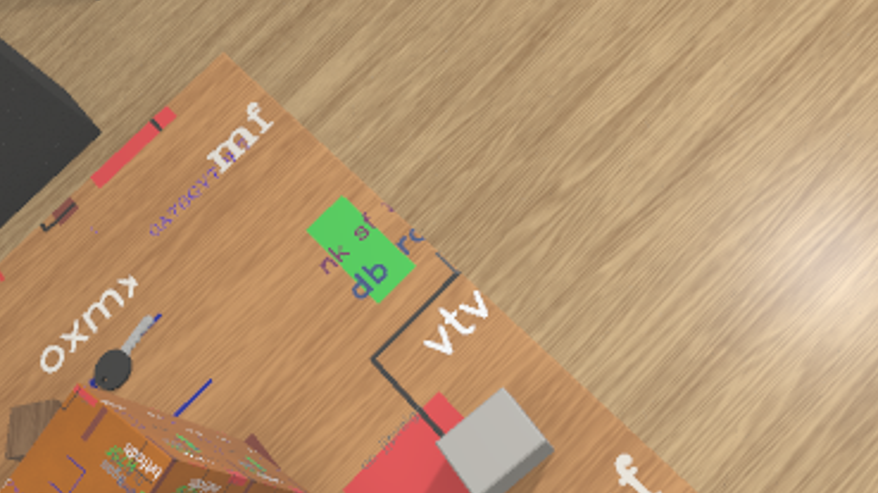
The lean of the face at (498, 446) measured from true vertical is 90 deg.
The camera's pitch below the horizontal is 62 deg.
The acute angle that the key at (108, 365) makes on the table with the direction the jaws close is 65 deg.
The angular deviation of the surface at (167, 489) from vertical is 1 deg.
